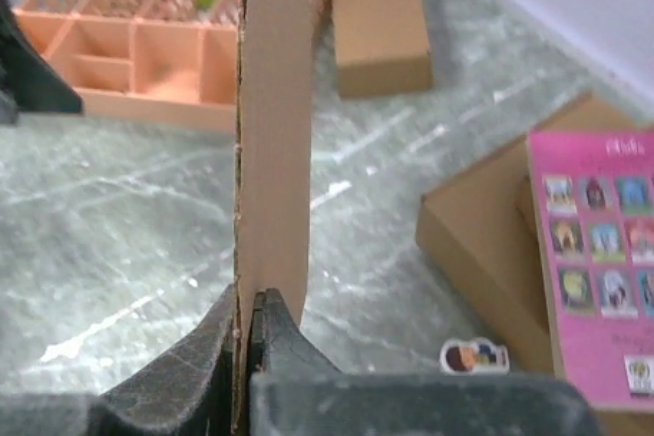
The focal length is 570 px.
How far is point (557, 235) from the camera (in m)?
0.374
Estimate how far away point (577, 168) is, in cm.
39.8
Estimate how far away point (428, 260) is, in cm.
49.2
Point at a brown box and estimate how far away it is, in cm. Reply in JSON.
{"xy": [379, 17], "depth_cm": 58.4}
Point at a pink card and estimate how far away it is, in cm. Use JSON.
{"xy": [631, 202], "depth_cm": 37.8}
